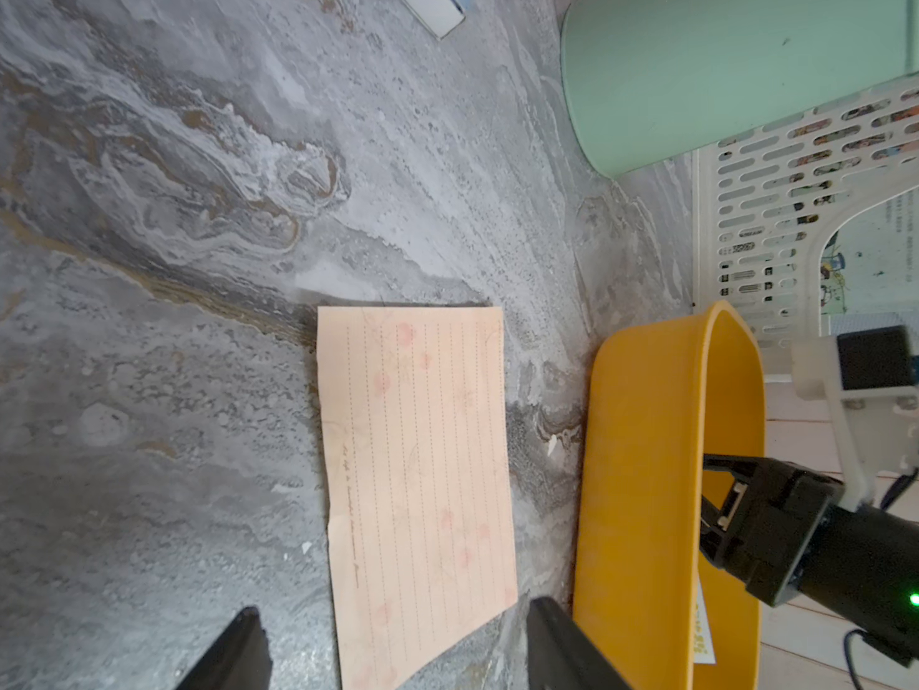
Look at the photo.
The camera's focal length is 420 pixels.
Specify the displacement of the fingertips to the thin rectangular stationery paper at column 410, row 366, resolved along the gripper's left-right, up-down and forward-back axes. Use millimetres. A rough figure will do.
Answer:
Right by 5 mm, up by 17 mm and forward by 88 mm.
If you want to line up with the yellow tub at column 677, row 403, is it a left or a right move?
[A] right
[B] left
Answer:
A
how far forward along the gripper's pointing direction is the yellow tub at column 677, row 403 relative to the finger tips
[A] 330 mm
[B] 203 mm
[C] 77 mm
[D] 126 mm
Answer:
D
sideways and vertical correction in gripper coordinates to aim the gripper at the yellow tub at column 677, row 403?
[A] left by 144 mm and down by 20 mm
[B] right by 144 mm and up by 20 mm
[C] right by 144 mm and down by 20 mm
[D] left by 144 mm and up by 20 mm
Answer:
C
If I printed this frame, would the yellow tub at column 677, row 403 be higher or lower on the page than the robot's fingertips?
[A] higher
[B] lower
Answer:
A
